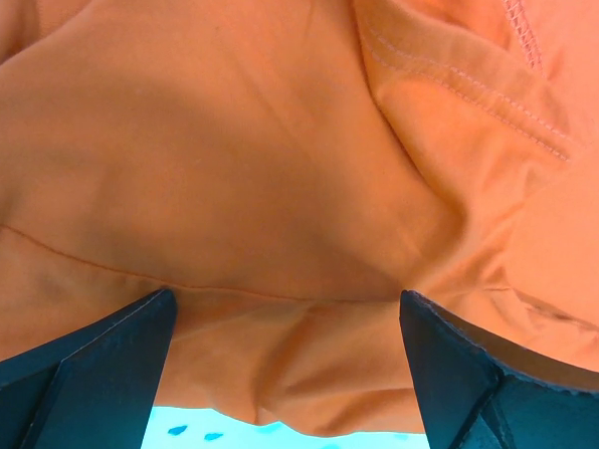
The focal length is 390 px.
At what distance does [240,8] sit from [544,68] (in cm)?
11.5

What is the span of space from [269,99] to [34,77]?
0.070m

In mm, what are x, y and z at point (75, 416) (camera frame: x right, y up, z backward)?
(-48, -42, -84)

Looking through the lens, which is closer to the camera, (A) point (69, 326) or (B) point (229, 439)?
(A) point (69, 326)

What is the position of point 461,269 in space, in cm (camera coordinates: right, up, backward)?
(6.9, -1.9, -16.5)

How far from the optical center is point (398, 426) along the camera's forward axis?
7.25 inches

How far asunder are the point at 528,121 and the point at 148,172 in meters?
0.139

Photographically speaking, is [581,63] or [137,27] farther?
[581,63]

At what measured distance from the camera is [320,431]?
178 mm

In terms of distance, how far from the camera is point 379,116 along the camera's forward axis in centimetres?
14.4

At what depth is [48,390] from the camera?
0.247 ft

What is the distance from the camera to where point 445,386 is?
101 millimetres

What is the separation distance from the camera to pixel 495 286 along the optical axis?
6.77 inches

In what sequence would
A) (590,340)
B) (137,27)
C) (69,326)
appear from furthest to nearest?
(590,340), (69,326), (137,27)

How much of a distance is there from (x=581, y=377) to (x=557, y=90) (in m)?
0.116

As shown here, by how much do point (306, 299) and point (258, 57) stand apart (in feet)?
0.300

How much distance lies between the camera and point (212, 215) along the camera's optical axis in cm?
14.3

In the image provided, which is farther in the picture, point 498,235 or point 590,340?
point 590,340

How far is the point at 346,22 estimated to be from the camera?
0.131 meters

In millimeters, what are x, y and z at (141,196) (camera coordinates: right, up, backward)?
(-54, 10, -134)

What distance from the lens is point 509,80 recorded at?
0.455ft

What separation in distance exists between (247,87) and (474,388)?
110mm

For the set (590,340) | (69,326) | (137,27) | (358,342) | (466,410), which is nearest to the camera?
(466,410)
